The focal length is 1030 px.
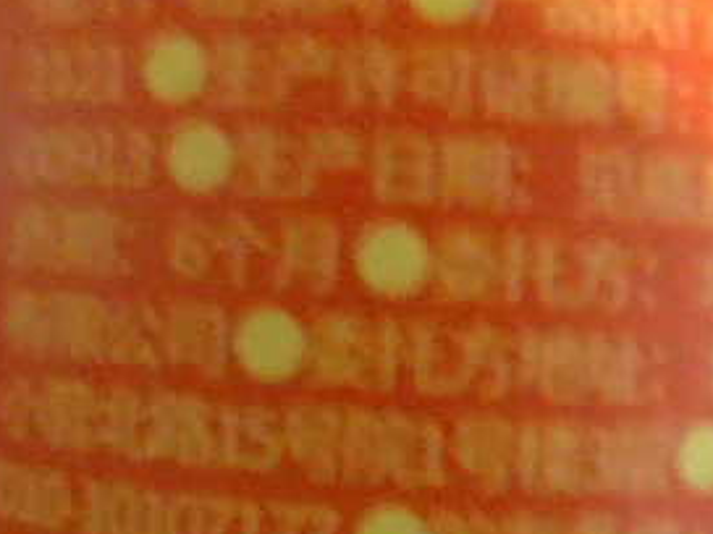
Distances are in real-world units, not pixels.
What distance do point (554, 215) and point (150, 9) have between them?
19 mm

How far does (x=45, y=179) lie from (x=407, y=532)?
0.86 inches

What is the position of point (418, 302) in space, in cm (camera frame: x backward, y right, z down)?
(-4.3, 0.3, 0.1)

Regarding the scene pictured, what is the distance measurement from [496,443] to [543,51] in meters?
0.016

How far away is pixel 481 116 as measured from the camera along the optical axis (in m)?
0.042

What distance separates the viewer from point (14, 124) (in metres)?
0.046

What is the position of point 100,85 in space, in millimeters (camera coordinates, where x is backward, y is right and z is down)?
(-44, -11, -8)

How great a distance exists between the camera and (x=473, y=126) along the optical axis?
0.042 meters

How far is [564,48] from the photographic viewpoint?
0.139 ft

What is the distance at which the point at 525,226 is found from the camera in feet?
0.141

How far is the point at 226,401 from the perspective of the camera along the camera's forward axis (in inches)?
1.72

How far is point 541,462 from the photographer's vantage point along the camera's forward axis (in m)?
0.044

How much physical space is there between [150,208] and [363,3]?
0.041ft

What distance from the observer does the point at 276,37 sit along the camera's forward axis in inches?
1.67

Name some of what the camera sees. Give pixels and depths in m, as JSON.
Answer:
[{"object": "orange bottle", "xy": [399, 302], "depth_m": 0.043}]
